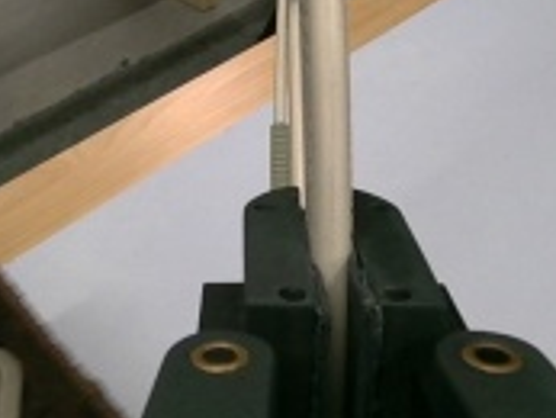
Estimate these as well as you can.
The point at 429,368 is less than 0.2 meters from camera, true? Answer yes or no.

Yes.

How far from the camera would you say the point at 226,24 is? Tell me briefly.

Around 1.821 meters.

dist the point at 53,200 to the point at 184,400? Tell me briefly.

The distance is about 0.491 meters.

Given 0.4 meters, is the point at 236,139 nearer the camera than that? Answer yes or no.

No.

